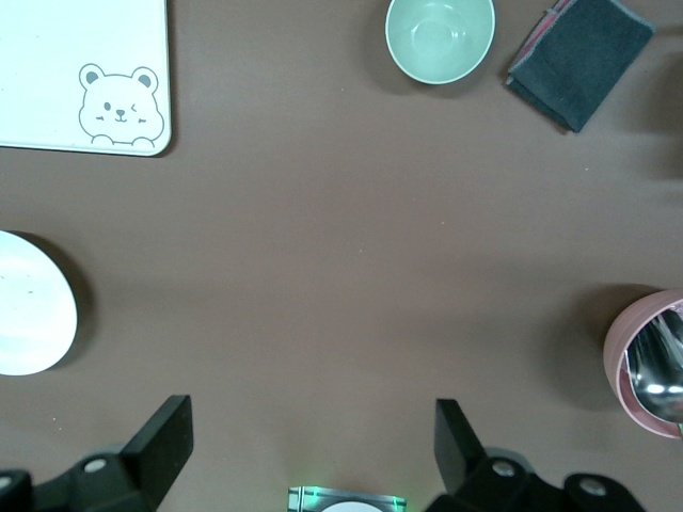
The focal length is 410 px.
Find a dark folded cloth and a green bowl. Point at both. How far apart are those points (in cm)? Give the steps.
Dark folded cloth: at (580, 60), depth ≈ 48.3 cm
Green bowl: at (440, 37), depth ≈ 49.4 cm
Gap in the image plane ≈ 16.6 cm
Depth gap = 49.4 - 48.3 = 1.1 cm
Total distance = √(gap in the image plane² + depth gap²) = √(16.6² + 1.1²) = 16.6 cm
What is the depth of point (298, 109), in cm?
53.2
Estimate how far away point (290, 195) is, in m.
0.560
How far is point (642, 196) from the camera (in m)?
0.536
